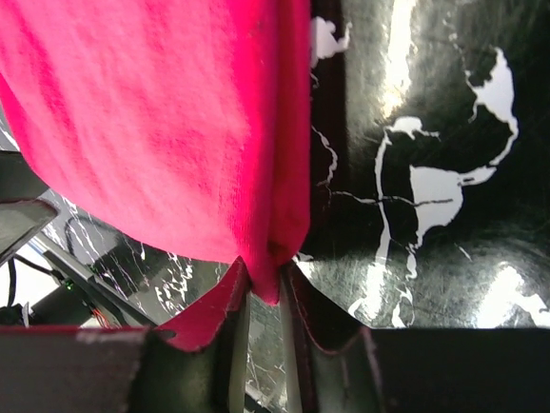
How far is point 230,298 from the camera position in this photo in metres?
0.097

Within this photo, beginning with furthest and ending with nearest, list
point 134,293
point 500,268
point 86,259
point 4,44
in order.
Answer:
point 86,259 → point 134,293 → point 4,44 → point 500,268

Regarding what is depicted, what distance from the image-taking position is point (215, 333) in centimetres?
7.1

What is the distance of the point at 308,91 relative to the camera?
9.8 centimetres

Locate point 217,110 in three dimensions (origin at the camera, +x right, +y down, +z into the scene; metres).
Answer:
(-0.016, -0.027, 0.105)

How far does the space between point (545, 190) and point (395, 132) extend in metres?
0.034

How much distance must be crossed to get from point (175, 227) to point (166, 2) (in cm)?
8.2

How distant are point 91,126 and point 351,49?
11.2 centimetres

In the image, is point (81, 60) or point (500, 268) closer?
point (500, 268)

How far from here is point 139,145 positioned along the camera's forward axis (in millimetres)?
135

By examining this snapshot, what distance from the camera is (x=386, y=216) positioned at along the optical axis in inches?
4.32

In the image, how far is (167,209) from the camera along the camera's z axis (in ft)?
0.475

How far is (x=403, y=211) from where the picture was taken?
0.343 ft

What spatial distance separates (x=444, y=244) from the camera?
10.2 centimetres

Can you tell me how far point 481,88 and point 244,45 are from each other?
2.07 inches

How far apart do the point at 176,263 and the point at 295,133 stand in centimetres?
16.4

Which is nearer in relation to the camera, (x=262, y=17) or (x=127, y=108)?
(x=262, y=17)

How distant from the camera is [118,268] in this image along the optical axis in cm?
34.9

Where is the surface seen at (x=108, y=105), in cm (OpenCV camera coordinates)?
(-6.1, -3.7, 13.6)

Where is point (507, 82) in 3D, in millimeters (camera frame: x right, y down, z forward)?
(45, -24, 72)

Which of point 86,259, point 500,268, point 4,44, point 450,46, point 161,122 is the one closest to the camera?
point 450,46

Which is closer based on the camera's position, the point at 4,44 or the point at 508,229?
the point at 508,229

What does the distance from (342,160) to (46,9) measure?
0.120m
